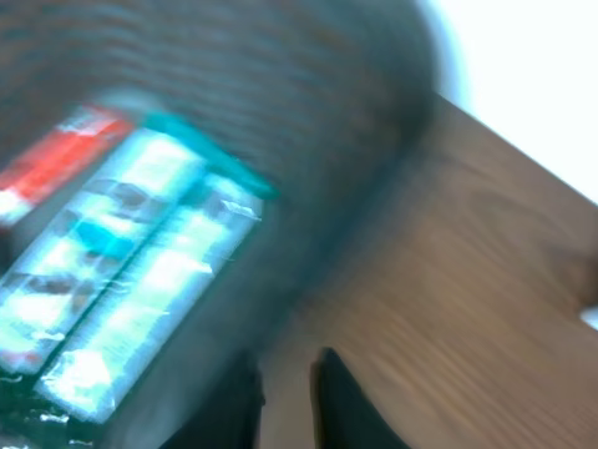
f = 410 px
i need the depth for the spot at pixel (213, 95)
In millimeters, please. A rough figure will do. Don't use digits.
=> four hundred nine millimetres
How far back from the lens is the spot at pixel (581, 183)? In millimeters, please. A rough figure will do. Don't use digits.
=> five hundred fourteen millimetres
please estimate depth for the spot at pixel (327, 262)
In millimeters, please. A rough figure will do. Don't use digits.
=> four hundred forty-four millimetres
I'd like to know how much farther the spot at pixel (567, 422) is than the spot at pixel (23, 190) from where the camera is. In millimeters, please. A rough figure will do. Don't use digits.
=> ninety-eight millimetres
